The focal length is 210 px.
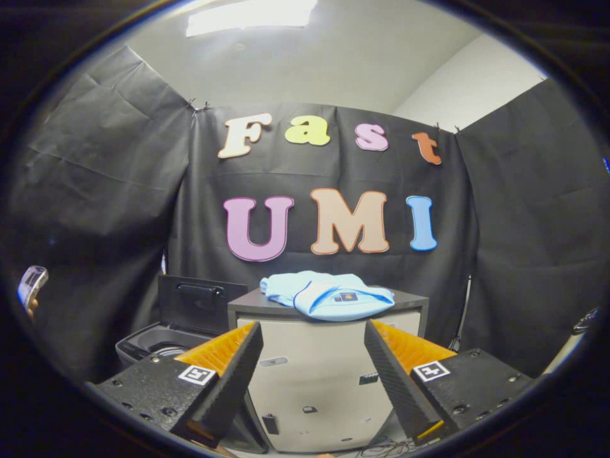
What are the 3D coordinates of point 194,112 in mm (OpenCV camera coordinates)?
(-680, -812, 931)

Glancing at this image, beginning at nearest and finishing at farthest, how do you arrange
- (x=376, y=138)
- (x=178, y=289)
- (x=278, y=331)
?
(x=278, y=331), (x=178, y=289), (x=376, y=138)

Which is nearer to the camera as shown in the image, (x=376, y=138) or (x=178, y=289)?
(x=178, y=289)

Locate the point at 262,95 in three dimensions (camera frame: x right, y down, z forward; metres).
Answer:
(-0.566, -1.919, 2.061)

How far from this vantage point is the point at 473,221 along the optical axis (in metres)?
0.898

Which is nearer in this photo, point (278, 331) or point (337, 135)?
point (278, 331)

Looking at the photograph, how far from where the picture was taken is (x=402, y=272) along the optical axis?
2.678 ft

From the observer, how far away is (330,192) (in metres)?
0.853

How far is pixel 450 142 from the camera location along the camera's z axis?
3.438ft

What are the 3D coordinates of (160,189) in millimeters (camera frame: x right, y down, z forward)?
(-611, -197, 710)

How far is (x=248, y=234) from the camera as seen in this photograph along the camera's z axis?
83.9 centimetres

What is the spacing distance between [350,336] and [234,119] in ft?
3.970

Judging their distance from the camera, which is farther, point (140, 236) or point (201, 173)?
point (201, 173)

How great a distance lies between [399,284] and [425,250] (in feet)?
0.718

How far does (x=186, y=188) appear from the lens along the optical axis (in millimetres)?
828

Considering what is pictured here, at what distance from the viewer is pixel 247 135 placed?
925mm

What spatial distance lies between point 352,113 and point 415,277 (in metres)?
1.088

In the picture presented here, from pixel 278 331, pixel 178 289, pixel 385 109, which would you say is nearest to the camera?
pixel 278 331

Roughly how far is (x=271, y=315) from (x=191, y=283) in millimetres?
410

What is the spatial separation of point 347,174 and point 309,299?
2.421 feet

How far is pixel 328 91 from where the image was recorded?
2074mm

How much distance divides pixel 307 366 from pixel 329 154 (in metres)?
0.930

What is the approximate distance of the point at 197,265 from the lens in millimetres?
792
